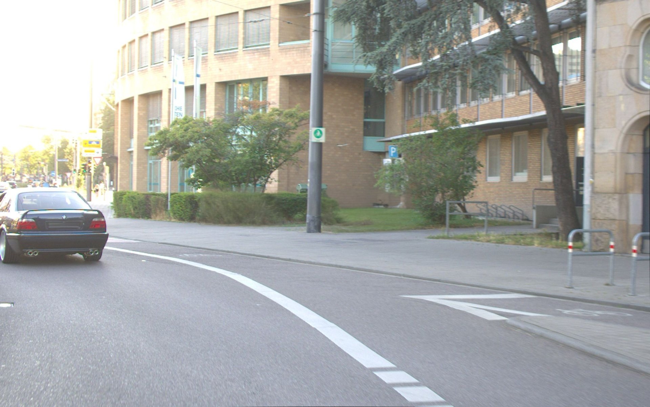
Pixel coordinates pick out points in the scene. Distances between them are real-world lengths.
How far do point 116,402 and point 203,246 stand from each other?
60.6 ft

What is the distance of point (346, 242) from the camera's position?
27544 mm

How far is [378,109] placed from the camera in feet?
224

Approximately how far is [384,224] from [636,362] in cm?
2566

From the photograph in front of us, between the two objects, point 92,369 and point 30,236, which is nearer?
point 92,369

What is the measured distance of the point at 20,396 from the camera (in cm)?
816

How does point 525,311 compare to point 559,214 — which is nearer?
point 525,311

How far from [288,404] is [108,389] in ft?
4.60

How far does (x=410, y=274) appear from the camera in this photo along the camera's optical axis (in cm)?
1919

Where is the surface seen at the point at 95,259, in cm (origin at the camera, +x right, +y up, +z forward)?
(-435, -114, 2219)

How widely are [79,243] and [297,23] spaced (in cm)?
3854

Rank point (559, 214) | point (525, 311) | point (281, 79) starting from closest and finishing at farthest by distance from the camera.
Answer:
point (525, 311), point (559, 214), point (281, 79)

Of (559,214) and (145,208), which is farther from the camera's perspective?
(145,208)

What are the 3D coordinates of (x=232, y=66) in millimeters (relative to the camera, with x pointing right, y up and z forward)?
(-4771, 6935, 61199)

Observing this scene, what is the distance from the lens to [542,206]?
3398cm

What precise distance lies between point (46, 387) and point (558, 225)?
26425 mm

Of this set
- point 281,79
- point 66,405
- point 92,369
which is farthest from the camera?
point 281,79

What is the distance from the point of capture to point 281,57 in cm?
5797

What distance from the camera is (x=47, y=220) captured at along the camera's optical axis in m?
20.6

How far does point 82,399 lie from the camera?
26.3 ft

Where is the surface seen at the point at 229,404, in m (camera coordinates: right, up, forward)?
(-0.63, -1.37, 7.81)

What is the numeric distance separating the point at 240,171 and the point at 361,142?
1884 cm

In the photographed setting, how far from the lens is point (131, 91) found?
251ft
